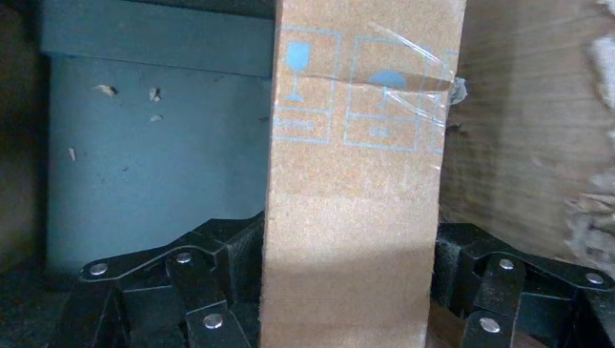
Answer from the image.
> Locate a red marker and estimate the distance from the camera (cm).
I can't spot any red marker.
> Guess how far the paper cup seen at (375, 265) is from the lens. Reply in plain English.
This image doesn't seem to have a paper cup in it.
